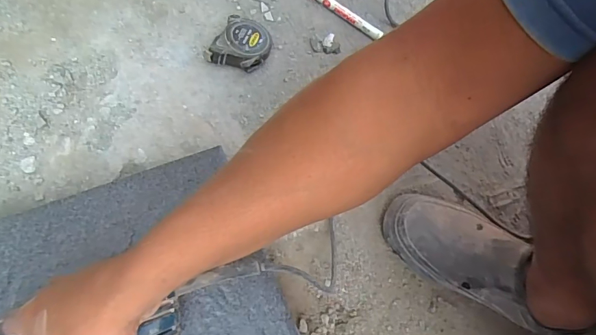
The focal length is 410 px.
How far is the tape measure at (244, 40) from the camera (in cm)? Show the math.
Opposite edges: (215, 37), (269, 55)
Physical span ≈ 7.8 cm
Span in the image = √((269 - 215)² + (55 - 37)²) = 57 px
Depth = focal length × physical span / span in the image = 410 × 7.8 / 57 = 56.1 cm
